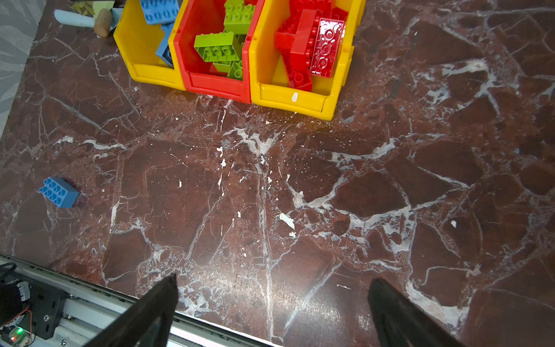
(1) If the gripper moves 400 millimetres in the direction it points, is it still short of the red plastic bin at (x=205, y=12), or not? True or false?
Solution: false
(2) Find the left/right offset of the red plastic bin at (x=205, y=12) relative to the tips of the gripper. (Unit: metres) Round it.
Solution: 0.10 metres to the left
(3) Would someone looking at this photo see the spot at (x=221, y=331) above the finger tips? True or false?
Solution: false
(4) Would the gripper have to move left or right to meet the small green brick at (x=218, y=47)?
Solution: left
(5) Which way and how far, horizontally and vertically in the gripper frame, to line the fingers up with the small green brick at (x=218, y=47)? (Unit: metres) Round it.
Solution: 0.07 metres to the left / 0.12 metres up
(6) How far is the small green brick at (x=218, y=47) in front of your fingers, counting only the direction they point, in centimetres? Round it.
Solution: 29 centimetres
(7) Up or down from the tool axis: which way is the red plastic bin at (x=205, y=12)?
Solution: up
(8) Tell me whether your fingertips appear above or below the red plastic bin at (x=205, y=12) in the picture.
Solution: below
